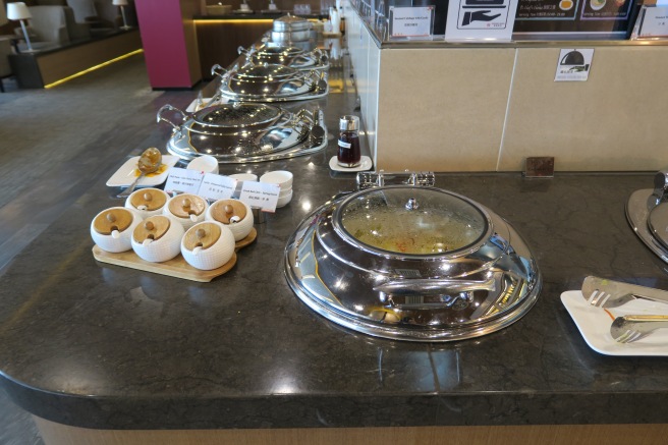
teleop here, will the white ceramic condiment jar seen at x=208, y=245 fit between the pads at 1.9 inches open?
No
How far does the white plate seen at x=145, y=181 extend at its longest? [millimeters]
It's about 191 millimeters long.
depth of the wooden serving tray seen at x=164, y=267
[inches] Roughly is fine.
Somewhere near 45 inches.
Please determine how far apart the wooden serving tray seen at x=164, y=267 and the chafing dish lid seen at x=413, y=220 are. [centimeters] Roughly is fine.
It's about 49 centimeters.
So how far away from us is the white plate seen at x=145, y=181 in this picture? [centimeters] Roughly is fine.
Roughly 154 centimeters.
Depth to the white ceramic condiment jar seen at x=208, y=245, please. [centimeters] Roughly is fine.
Estimated at 112 centimeters.
